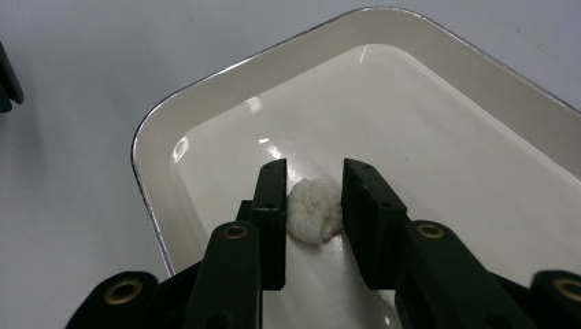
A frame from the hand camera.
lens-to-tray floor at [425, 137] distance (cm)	13
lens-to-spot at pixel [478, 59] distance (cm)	13
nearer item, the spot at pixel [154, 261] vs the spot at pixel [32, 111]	spot at pixel [154, 261]
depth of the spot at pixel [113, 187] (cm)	13
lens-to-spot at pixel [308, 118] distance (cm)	14
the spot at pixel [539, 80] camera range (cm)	14
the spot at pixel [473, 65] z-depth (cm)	13
